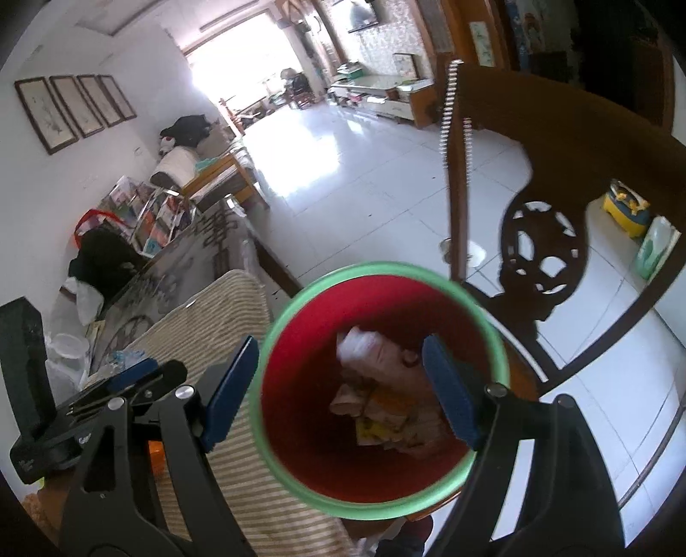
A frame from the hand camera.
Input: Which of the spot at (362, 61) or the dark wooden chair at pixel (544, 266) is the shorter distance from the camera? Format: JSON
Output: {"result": "dark wooden chair at pixel (544, 266)"}
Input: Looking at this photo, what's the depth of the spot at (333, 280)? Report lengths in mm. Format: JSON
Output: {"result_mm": 283}
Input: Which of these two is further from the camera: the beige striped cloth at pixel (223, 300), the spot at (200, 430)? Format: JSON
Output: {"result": "beige striped cloth at pixel (223, 300)"}
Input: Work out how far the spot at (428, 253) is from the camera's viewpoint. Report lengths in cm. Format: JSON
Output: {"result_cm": 123.8}
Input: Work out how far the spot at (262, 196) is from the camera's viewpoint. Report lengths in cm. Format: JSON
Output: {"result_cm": 215.0}
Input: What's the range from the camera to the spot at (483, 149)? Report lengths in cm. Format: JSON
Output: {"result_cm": 158.2}
